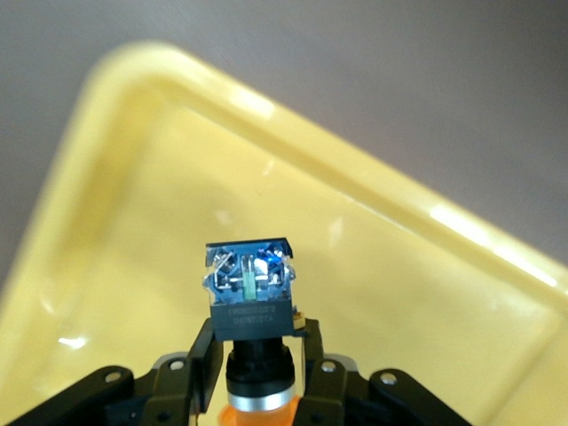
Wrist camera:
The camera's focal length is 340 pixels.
In this image, is the yellow tray at x=116, y=106 over 14 in away from the camera? Yes or no?
No.
Which is farther from the spot the photo was taken from, the yellow button at x=299, y=320 or point x=457, y=358?
point x=457, y=358
Guess how far point x=130, y=93 is from the lens. [inches] Number only.
6.6
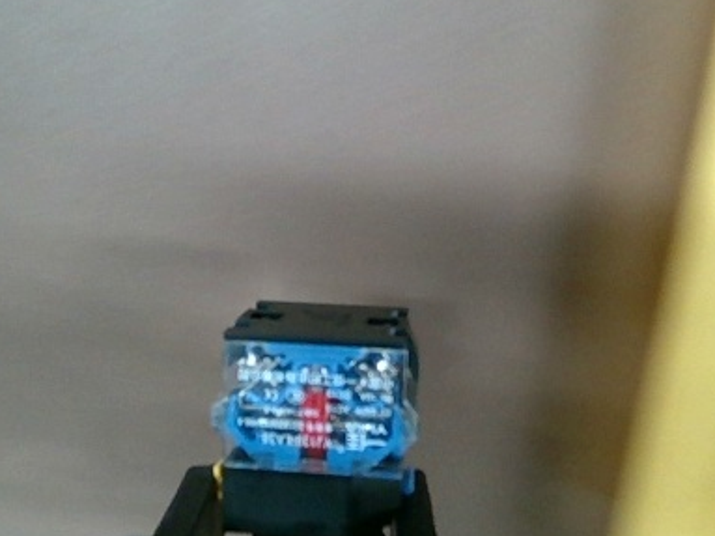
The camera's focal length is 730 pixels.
In this image, is point x=682, y=58 over 3.4 in away from the camera? Yes or no?
Yes.
Guess how far point x=428, y=443 is from the lens. [inches] Number only.
8.4
